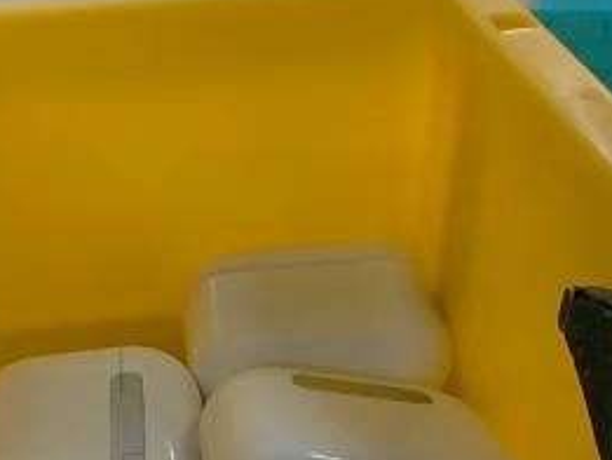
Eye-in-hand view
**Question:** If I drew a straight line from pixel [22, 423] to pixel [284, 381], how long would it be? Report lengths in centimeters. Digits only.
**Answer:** 5

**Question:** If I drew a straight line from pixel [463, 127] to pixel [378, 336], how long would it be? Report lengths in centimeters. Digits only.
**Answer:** 5

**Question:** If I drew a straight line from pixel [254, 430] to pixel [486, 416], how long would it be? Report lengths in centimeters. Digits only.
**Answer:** 5

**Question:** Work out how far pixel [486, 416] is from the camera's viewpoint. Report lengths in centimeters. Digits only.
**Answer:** 18

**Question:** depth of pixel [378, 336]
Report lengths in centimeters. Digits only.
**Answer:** 19

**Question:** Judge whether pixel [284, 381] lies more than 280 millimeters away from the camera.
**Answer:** no

